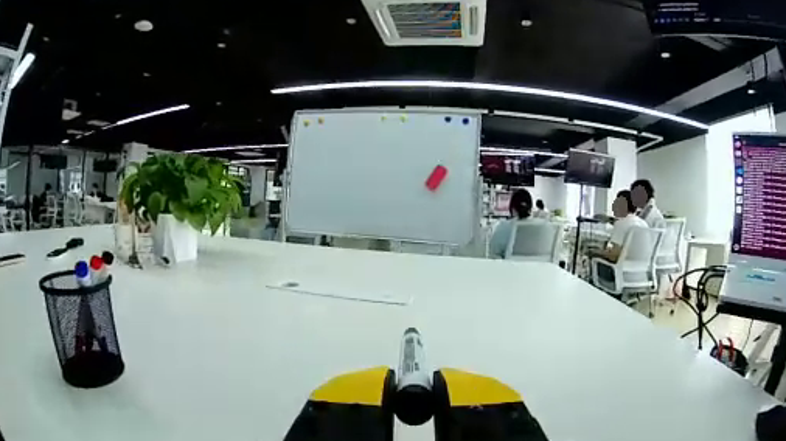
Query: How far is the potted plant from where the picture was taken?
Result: 67.3 cm
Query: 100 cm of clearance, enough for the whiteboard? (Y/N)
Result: Y
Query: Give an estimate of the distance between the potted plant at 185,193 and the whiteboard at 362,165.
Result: 89.0 cm
